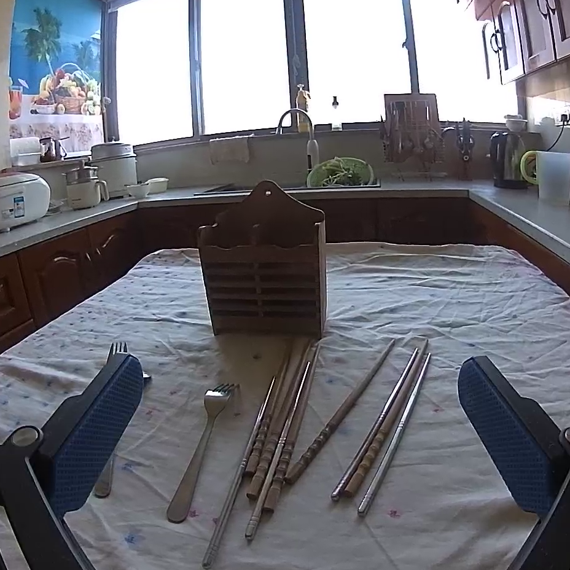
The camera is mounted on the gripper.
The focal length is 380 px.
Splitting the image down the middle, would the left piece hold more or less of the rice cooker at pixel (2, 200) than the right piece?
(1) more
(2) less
(1)

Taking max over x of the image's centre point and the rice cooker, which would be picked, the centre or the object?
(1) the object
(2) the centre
(2)

